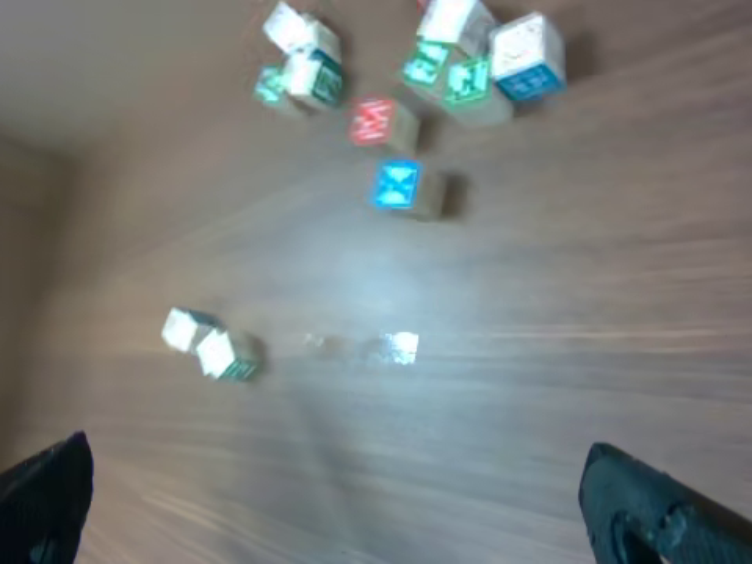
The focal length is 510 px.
**Suppose the blue-faced cube at pixel [527, 44] is slid to the left in the camera's view while the gripper stays still. Relative to the gripper, is the blue-faced cube at pixel [527, 44] moving away from it or toward it?**
toward it

**If I poke the left side of the blue-faced cube at pixel [527, 44], as seen in the image, does it move closer to the horse cube at pixel [384, 124]?**
no

